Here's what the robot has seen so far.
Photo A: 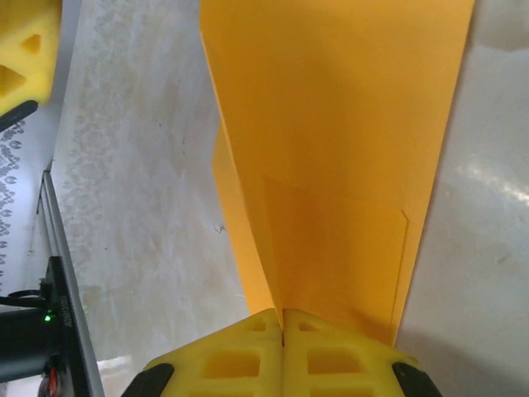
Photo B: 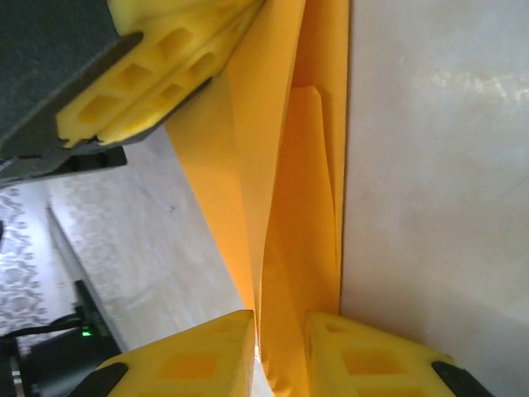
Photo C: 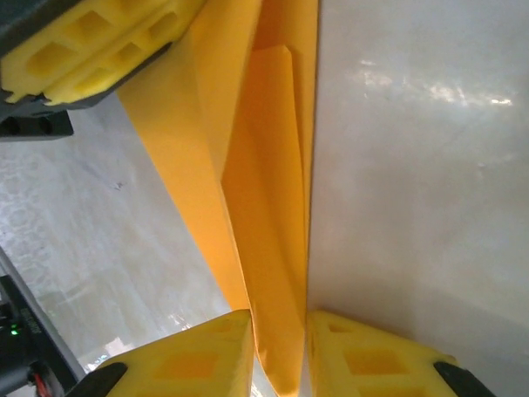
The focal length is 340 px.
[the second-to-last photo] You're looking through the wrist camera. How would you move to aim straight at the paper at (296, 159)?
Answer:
4 millimeters right, 44 millimeters up
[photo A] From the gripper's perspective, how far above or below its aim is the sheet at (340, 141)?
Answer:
43 millimeters up
